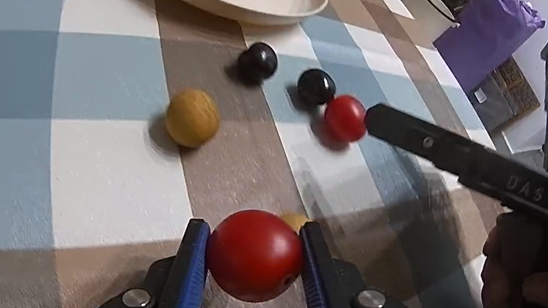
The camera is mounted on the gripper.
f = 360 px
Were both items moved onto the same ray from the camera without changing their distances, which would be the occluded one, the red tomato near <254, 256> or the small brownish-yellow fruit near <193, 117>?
the small brownish-yellow fruit
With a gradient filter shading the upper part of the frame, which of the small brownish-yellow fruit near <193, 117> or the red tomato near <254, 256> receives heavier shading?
the small brownish-yellow fruit
